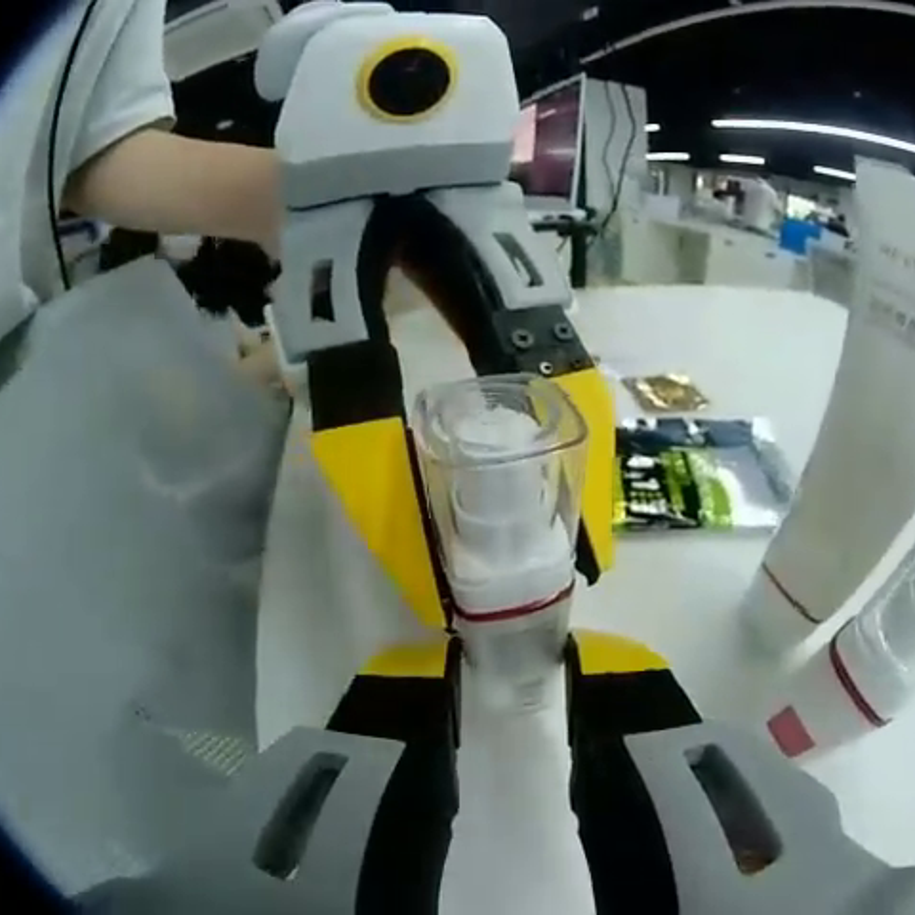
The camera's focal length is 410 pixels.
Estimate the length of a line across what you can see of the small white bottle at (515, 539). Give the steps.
Real span ≈ 2.7 cm
Edges: (441, 554), (576, 528)
Span in the image = √((576 - 441)² + (554 - 528)²) = 137 px
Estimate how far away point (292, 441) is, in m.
0.293
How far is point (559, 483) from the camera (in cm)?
7.1
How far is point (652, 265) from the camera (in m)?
3.077
